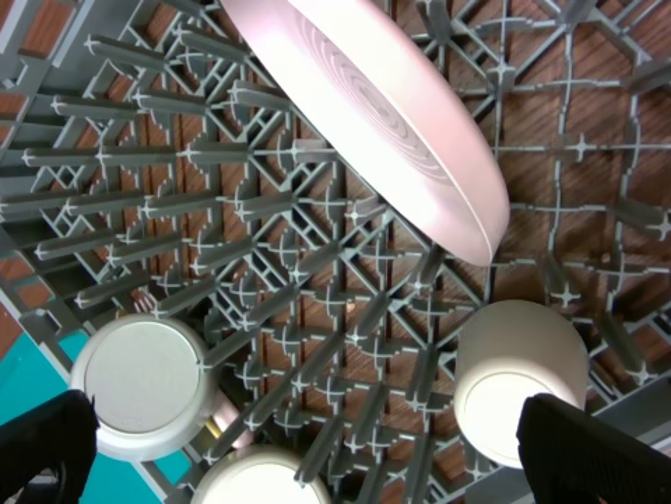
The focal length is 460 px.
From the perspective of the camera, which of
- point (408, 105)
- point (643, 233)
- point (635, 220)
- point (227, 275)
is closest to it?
point (408, 105)

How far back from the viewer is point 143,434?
31.4 cm

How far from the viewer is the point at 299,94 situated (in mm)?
294

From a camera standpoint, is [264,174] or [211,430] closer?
[264,174]

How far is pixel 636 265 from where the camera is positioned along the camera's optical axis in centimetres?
29.8

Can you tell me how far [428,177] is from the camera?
0.290 meters

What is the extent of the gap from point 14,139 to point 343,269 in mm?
307

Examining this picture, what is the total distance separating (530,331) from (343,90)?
187 mm

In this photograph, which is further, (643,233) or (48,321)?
(48,321)

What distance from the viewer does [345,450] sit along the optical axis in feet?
1.282

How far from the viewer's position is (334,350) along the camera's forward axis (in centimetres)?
35.8

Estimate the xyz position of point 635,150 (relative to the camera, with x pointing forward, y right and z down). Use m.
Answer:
(0.282, 0.180, -0.061)

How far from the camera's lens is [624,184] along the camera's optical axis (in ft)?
0.957

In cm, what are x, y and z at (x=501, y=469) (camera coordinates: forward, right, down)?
(33.7, 12.0, 15.8)

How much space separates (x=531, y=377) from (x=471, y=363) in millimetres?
31

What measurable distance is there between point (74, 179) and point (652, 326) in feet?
1.578

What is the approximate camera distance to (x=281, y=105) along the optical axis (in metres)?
0.324

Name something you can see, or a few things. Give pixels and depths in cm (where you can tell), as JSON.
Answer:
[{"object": "bowl", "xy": [144, 385], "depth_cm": 32.6}, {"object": "plate", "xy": [380, 112]}, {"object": "rack", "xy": [332, 448], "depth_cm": 36.2}, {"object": "cup", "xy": [520, 378], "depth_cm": 22.5}]
